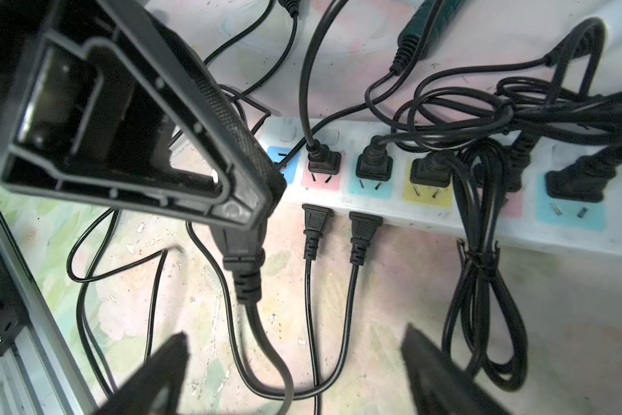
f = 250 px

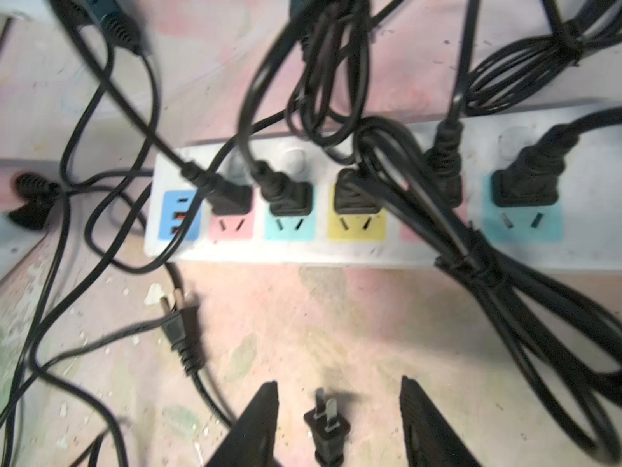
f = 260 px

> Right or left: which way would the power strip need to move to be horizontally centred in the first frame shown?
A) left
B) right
A
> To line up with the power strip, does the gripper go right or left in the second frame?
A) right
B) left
A
